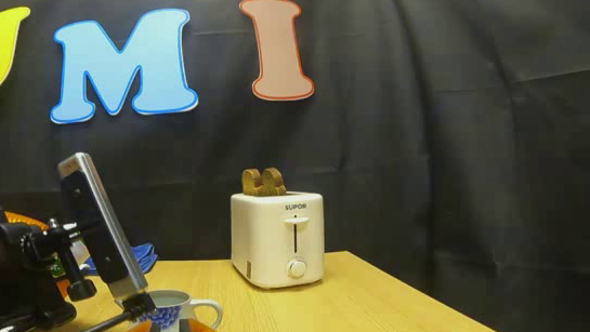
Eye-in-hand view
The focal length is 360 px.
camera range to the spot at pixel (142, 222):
28.1 in
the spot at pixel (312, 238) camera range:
21.3 in
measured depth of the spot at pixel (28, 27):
25.2 in
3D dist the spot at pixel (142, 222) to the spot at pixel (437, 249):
27.5 in
